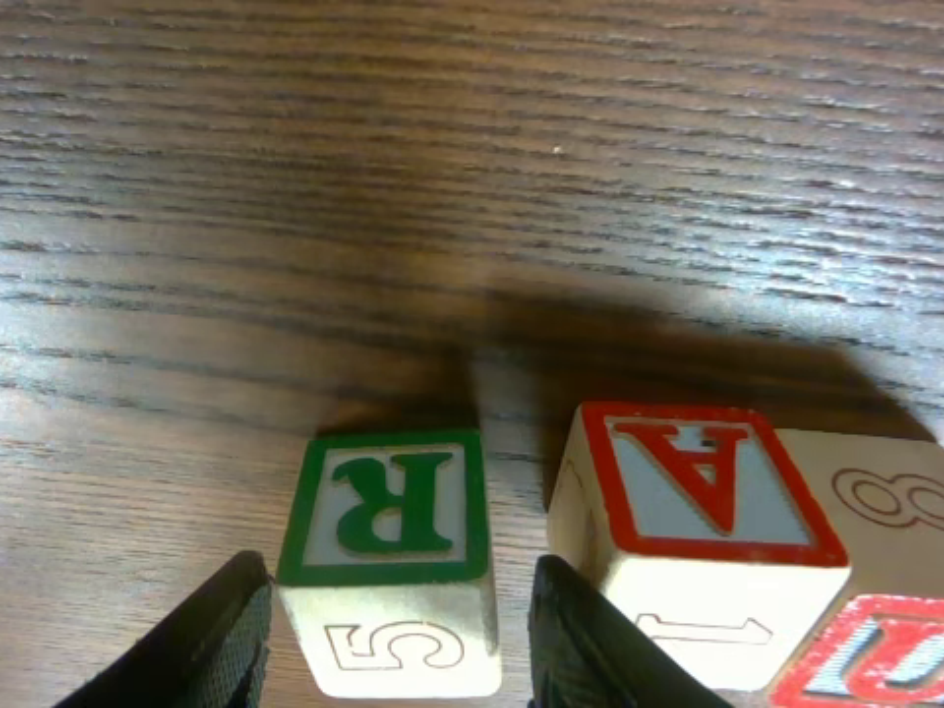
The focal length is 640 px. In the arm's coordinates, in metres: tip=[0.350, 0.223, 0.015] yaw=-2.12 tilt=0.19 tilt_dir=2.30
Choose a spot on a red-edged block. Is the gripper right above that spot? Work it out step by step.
Red-edged block: at (691, 530)
Going straight down, the gripper lands at: (394, 585)
Error right in the image: about 0.037 m
Error up in the image: about 0.020 m
Image right, in the arm's axes = (cos(yaw), sin(yaw)) = (cos(-2.12), sin(-2.12)) = (-0.522, -0.853)
Image up, in the arm's axes = (-sin(yaw), cos(yaw)) = (0.853, -0.522)
Move = error right * image right + error up * image up = 0.037 * (-0.522, -0.853) + 0.020 * (0.853, -0.522) = (-0.002, -0.042) m
New position = tip + move = (0.350, 0.223) + (-0.002, -0.042) = (0.348, 0.181) m
Distance to move = sqrt((-0.002)^2 + (-0.042)^2) = 0.042 m
Lined up (within 0.02 m)? 0.042 >= 0.02, so no
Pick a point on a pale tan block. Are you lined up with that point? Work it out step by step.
Pale tan block: at (927, 612)
Going straight down, the gripper lands at: (394, 585)
Error right in the image: about 0.066 m
Error up in the image: about 0.012 m (as if seen from straight overhead; perspective puts the point's pixel below the landing spot)
Image right, in the arm's axes = (cos(yaw), sin(yaw)) = (cos(-2.12), sin(-2.12)) = (-0.522, -0.853)
Image up, in the arm's axes = (-sin(yaw), cos(yaw)) = (0.853, -0.522)
Move = error right * image right + error up * image up = 0.066 * (-0.522, -0.853) + 0.012 * (0.853, -0.522) = (-0.024, -0.063) m
New position = tip + move = (0.350, 0.223) + (-0.024, -0.063) = (0.326, 0.160) m
Distance to move = sqrt((-0.024)^2 + (-0.063)^2) = 0.067 m
Lined up (within 0.02 m)? 0.067 >= 0.02, so no
